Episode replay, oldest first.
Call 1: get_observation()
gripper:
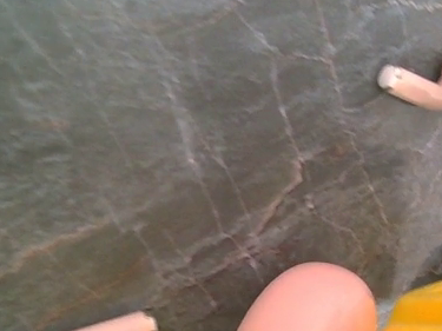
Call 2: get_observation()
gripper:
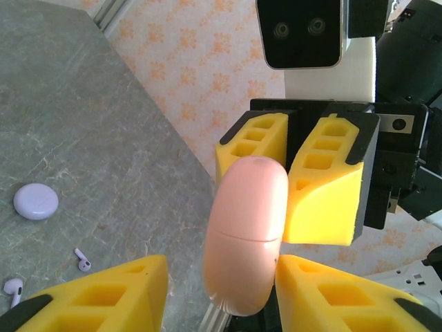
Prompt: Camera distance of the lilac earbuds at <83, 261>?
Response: 35.6 centimetres

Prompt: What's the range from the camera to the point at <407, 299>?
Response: 5.8 centimetres

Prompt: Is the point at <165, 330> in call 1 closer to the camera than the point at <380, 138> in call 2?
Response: yes

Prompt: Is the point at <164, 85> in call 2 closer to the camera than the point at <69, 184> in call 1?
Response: no

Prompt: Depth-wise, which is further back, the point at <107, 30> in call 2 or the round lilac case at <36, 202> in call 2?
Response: the point at <107, 30> in call 2

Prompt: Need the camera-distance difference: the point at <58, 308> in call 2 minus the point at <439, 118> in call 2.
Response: -14.9 centimetres

